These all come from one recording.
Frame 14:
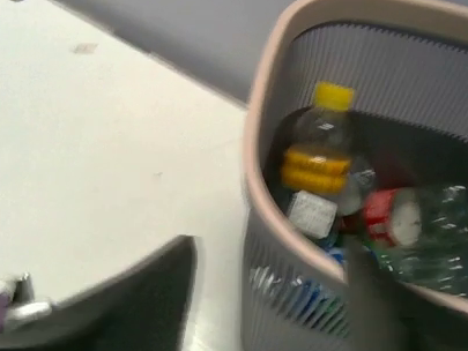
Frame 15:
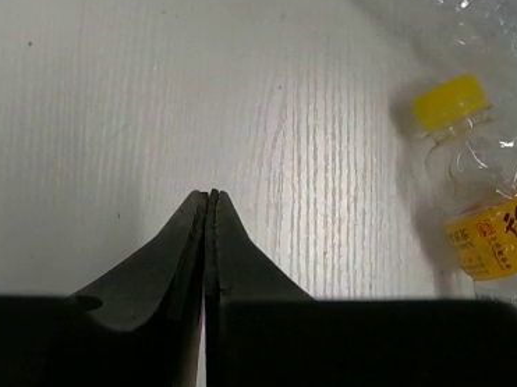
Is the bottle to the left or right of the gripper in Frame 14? Right
